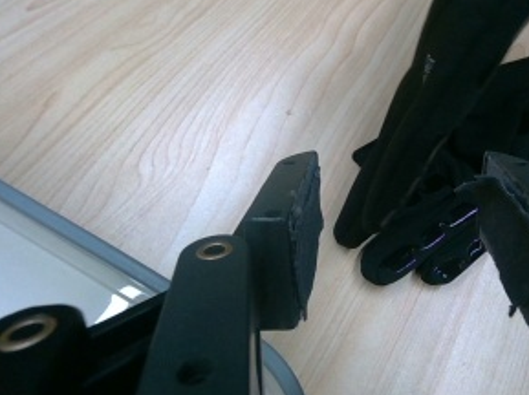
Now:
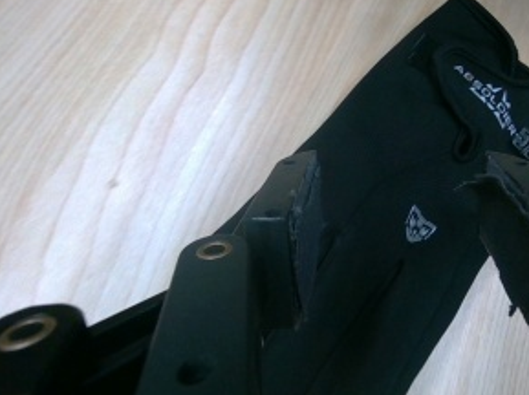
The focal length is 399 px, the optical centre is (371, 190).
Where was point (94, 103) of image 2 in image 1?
[278, 61]
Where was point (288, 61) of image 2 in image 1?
[410, 55]
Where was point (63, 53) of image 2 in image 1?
[259, 28]
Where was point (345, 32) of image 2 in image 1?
hidden
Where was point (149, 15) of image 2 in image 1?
[316, 11]
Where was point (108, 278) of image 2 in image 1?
hidden
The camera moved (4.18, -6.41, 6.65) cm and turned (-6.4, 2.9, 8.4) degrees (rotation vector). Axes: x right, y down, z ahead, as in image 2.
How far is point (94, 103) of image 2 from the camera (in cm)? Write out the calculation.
In image 1: (278, 61)
Lens distortion: small
With the camera's turn undone = (278, 61) rotated by (6.4, -2.9, -8.4) degrees = (230, 25)
Parallax in x = 230 - 94 = 136 px
Pixels from centre = 230 - 371 = -141 px
Depth = (focal length · move right - pixels from centre · move ahead) / parallax = (399 · 4.18 - (-141) · 6.65) / 136 = (1667.82 - (-937.65)) / 136 = 2605.47 / 136 = 19.2 cm
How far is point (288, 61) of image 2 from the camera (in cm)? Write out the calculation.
In image 1: (410, 55)
Lens distortion: small
With the camera's turn undone = (410, 55) rotated by (6.4, -2.9, -8.4) degrees = (367, 1)
Parallax in x = 367 - 288 = 79 px
Pixels from centre = 367 - 371 = -4 px
Depth = (focal length · move right - pixels from centre · move ahead) / parallax = (399 · 4.18 - (-4) · 6.65) / 79 = (1667.82 - (-26.6)) / 79 = 1694.42 / 79 = 21.4 cm
